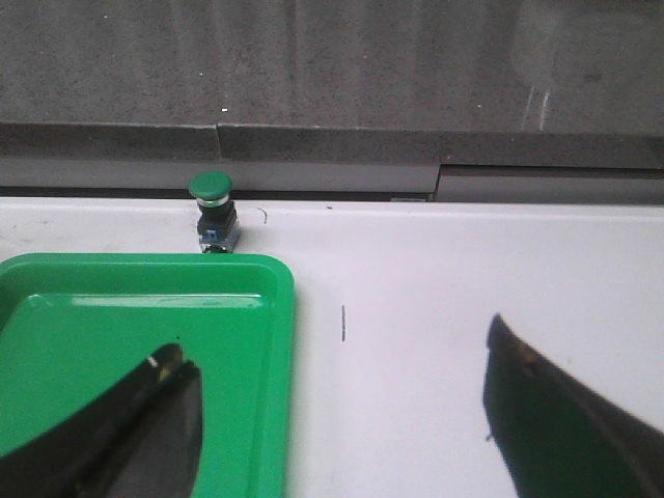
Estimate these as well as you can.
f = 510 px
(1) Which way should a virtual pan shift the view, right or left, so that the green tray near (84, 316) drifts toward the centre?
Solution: left
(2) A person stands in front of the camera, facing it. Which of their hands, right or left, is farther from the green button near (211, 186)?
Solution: left
